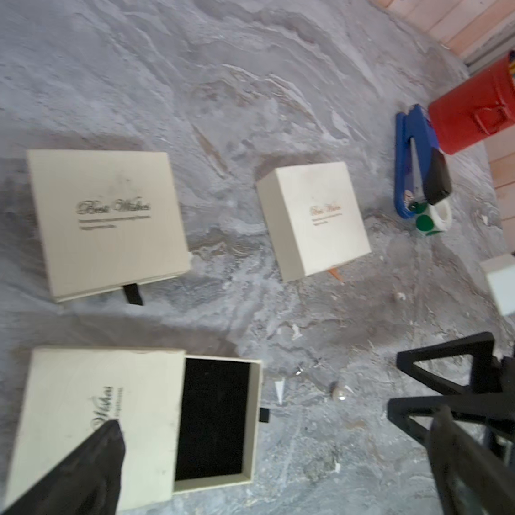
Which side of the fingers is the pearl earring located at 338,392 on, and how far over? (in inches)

2.4 right

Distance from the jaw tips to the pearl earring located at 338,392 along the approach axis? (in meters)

0.143

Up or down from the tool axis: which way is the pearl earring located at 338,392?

down

